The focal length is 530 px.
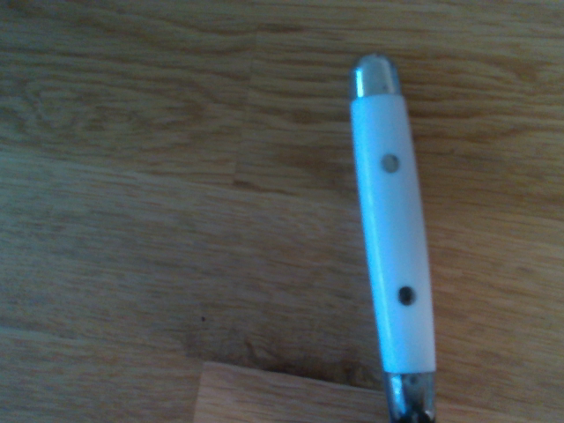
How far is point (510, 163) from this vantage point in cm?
15.3

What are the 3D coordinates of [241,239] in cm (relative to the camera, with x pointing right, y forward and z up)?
(-1.2, 15.5, -0.9)

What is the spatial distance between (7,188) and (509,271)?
0.482ft

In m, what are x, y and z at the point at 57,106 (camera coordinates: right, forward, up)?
(-0.068, 0.161, 0.030)

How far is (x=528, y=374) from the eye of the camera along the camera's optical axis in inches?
5.79

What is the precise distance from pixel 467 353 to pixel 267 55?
0.338ft

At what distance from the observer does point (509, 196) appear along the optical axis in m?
0.152

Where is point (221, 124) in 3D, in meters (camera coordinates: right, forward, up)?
(-0.018, 0.158, 0.024)

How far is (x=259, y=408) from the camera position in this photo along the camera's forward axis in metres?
0.150

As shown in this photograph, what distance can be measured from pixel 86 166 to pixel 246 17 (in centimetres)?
6.5

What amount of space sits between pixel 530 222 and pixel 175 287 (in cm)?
10.2

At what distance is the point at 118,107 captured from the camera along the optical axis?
0.526 feet

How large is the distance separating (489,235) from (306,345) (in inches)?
2.37

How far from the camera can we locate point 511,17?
0.518ft

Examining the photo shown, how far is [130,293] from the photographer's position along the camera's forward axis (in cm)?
15.5

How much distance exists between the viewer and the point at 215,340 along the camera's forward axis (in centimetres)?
15.2

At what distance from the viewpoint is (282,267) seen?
15.3 cm

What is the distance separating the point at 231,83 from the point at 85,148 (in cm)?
4.7
